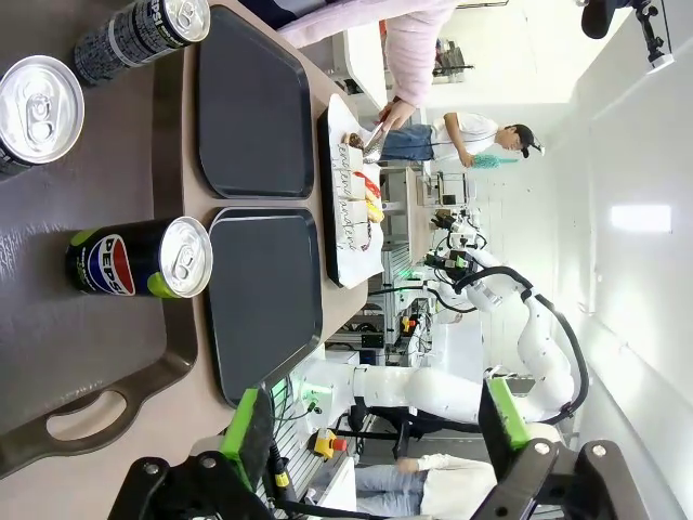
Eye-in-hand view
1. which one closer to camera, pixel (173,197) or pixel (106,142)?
pixel (106,142)
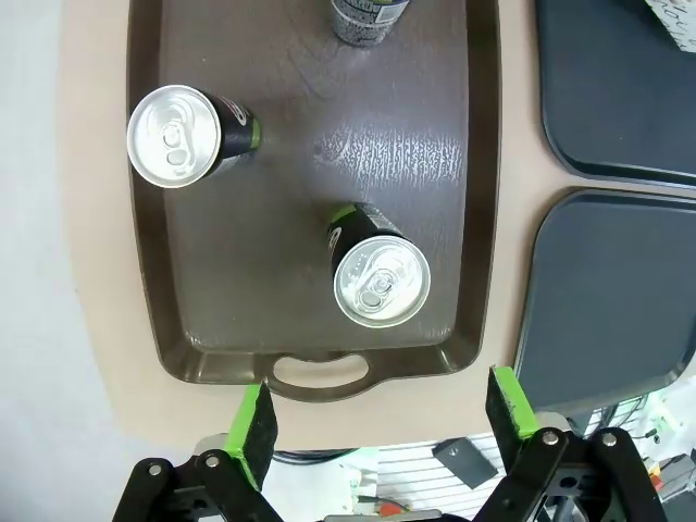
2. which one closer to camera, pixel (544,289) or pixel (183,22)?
pixel (183,22)
